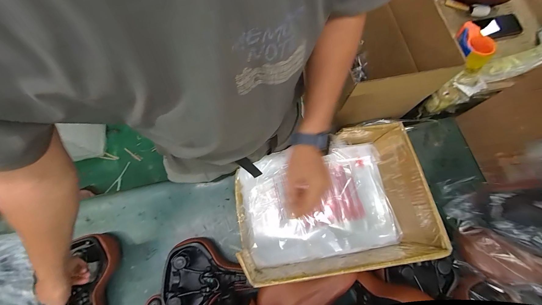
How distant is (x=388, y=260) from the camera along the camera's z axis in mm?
458

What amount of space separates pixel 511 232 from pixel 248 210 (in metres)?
0.60

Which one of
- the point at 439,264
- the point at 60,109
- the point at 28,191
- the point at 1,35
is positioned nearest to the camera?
the point at 1,35

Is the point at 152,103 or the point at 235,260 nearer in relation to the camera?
the point at 152,103

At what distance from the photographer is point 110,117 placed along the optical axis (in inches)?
11.54

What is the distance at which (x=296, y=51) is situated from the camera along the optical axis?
0.817ft

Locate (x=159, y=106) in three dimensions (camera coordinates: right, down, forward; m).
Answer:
(-0.124, -0.051, 0.255)

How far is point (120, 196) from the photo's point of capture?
694 mm

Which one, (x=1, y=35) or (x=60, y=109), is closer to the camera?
(x=1, y=35)

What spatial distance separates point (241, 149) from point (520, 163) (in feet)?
2.40

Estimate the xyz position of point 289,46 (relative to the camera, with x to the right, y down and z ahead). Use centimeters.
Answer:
(1.9, -10.8, 23.3)

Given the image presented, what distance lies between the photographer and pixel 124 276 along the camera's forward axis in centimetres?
63.1

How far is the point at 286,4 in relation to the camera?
0.642ft

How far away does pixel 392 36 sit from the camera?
796 millimetres

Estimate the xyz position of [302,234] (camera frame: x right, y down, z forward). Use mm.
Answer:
(86, 225, 629)

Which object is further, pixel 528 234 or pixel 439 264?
pixel 439 264

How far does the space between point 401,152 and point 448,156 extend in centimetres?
29.1

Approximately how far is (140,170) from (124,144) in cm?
21.8

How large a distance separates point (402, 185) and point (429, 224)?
4.02 inches

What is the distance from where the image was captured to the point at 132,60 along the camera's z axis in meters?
0.19

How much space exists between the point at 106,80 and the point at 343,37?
31.9cm

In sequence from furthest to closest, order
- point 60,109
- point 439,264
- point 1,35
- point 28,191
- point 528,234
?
point 439,264, point 528,234, point 28,191, point 60,109, point 1,35

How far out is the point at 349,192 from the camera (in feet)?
2.18
